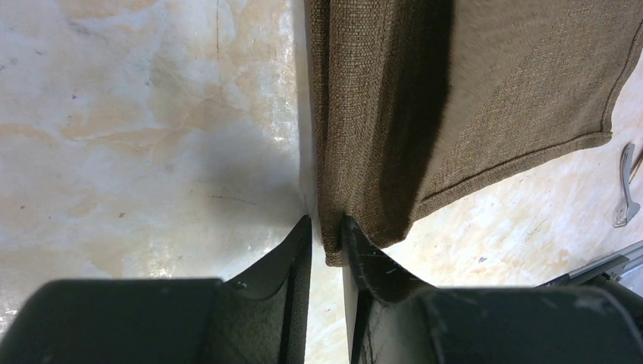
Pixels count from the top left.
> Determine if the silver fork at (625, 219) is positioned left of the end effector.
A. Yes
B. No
B.
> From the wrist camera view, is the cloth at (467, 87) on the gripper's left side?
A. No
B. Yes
A.
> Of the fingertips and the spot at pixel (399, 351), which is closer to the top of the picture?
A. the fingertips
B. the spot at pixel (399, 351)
A.
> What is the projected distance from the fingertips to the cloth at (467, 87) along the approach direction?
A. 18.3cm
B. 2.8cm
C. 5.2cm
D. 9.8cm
C.
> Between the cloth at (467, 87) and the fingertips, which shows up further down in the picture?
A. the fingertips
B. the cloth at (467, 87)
A.
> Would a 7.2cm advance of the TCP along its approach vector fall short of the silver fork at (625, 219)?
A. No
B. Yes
B.
